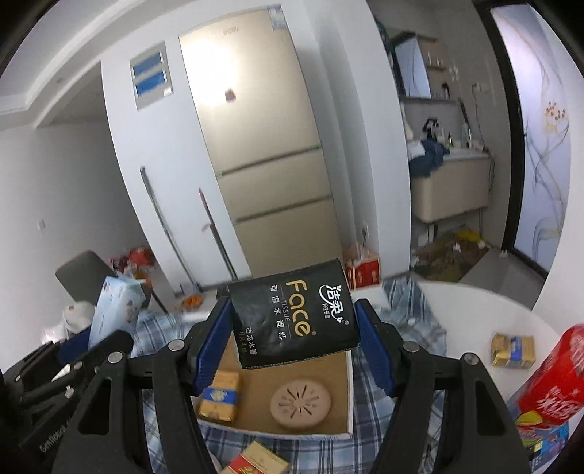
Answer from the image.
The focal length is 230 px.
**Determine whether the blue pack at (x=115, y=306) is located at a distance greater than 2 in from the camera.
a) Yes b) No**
a

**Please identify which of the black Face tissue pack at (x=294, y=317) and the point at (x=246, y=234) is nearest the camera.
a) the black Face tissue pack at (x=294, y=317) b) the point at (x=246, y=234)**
a

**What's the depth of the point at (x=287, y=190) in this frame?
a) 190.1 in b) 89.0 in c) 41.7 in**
c

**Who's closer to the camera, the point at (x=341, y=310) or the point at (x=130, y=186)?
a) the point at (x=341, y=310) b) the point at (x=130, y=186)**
a

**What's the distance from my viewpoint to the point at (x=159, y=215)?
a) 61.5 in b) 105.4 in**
a

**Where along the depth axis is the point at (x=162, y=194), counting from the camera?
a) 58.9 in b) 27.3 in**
a

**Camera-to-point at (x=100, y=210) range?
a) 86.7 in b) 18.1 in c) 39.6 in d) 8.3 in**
a

